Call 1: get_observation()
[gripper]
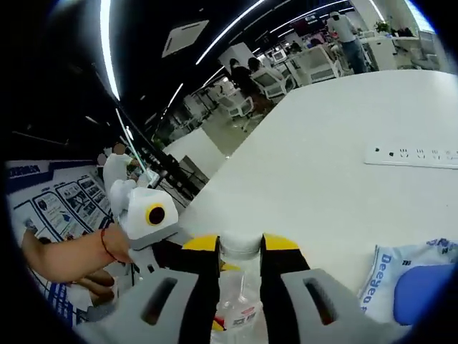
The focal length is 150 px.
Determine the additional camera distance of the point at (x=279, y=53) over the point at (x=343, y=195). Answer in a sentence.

How much farther the point at (x=279, y=53) is than the point at (x=343, y=195) from the camera: 2.35 meters.

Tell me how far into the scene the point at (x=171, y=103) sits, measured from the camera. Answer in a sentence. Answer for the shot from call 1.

The depth of the point at (x=171, y=103) is 4.67 meters.

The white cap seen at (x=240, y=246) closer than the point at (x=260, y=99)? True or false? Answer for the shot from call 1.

True

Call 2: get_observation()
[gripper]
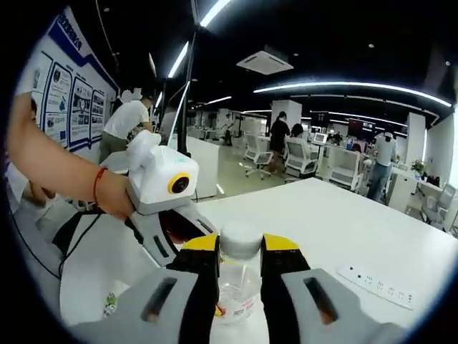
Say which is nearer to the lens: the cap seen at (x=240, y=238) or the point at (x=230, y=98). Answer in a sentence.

Looking at the cap seen at (x=240, y=238) and the point at (x=230, y=98), what sits nearer the lens is the cap seen at (x=240, y=238).

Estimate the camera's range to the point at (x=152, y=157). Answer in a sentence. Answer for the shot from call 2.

The distance from the camera to the point at (x=152, y=157) is 0.13 meters.

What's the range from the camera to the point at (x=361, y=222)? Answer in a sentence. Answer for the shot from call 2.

The camera sees the point at (x=361, y=222) at a depth of 0.38 meters.

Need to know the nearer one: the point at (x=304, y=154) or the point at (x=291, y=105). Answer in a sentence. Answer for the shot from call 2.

Looking at the point at (x=304, y=154) and the point at (x=291, y=105), what sits nearer the lens is the point at (x=304, y=154).

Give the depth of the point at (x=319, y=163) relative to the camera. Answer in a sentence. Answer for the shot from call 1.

The distance between the lens and the point at (x=319, y=163) is 0.28 meters.

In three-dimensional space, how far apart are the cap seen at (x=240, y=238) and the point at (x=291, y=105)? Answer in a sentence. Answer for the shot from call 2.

In the real scene, the cap seen at (x=240, y=238) and the point at (x=291, y=105) are separated by 5.88 meters, point to point.

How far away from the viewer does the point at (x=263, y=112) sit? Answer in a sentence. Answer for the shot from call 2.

The z-distance from the camera to the point at (x=263, y=112) is 5.43 meters.

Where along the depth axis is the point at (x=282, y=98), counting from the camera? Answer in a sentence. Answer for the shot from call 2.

The point at (x=282, y=98) has a depth from the camera of 5.39 meters.

